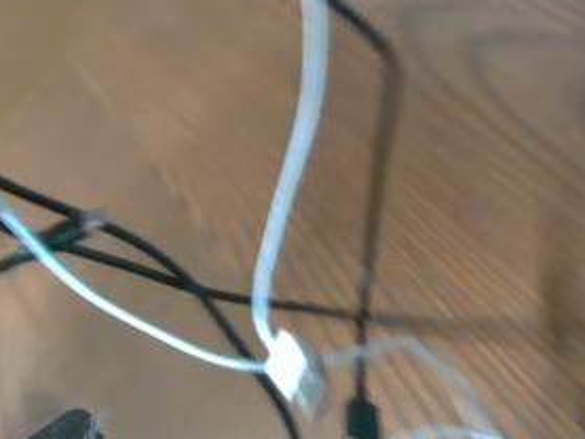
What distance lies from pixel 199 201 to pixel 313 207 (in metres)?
0.132

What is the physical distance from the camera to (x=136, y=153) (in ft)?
2.363

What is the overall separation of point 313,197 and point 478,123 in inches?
5.44

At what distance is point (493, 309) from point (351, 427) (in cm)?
11.3

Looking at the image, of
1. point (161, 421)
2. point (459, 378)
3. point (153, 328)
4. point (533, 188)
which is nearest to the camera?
point (459, 378)

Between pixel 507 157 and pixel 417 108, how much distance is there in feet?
0.311

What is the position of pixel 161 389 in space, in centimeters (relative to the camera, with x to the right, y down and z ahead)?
(-10.0, 13.1, 53.3)

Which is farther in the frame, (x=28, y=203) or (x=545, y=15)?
(x=28, y=203)

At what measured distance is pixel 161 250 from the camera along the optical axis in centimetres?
61.7

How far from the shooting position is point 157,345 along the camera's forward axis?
1.839 feet

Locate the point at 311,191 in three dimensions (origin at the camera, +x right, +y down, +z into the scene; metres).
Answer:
(0.016, -0.022, 0.540)

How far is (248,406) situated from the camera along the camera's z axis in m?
0.475

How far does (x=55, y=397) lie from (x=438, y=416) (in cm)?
36.2

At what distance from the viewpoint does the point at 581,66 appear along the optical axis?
1.457 ft

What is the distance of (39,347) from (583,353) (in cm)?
49.6

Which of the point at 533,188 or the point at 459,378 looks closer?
the point at 459,378

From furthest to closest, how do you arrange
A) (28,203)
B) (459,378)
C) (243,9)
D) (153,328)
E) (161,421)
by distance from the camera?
1. (28,203)
2. (243,9)
3. (153,328)
4. (161,421)
5. (459,378)

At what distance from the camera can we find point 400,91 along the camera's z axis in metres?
0.535

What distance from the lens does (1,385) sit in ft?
2.181

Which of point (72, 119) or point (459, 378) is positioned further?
point (72, 119)

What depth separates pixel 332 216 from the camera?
51.3 centimetres

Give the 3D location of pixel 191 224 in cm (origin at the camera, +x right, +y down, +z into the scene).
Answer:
(-8.8, 0.5, 60.9)

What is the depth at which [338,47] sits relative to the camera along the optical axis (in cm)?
60.7
